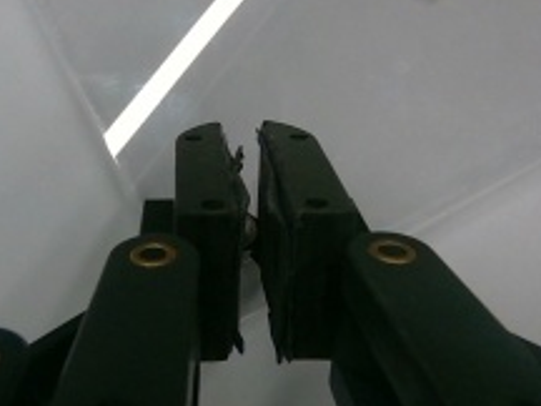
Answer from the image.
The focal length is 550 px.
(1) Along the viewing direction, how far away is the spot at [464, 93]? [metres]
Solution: Depth: 0.133 m.
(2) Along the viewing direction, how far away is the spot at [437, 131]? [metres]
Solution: Depth: 0.129 m.
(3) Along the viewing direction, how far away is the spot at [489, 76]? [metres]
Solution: Depth: 0.135 m.
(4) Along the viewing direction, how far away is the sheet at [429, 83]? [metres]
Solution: Depth: 0.133 m.
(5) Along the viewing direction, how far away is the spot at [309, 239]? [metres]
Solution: Depth: 0.083 m.
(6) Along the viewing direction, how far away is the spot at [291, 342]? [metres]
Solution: Depth: 0.088 m.
